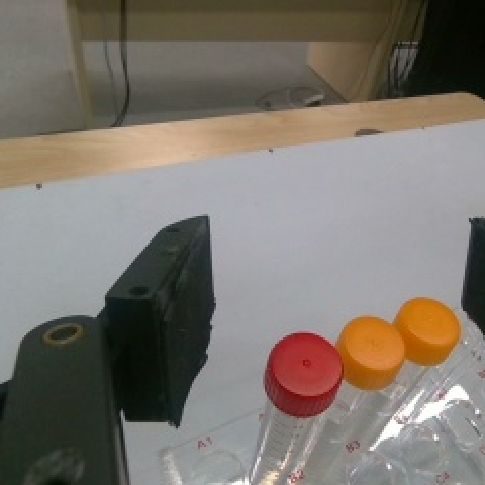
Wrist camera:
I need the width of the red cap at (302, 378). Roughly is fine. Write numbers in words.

twenty millimetres

